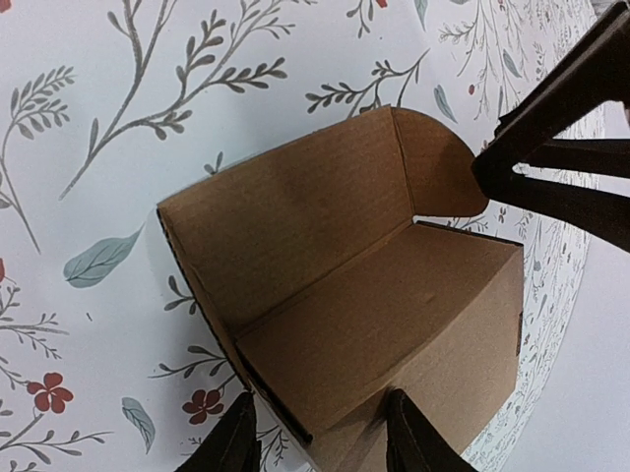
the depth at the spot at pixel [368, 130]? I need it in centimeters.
Maybe 13.7cm.

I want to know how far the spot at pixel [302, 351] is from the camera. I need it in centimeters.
Depth: 10.7cm.

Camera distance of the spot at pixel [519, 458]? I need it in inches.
17.6in from the camera.

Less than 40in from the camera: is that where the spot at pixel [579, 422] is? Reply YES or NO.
YES.

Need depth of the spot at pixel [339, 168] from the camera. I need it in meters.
I'd estimate 0.132m.

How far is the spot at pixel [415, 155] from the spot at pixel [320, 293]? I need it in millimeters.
74mm or so.

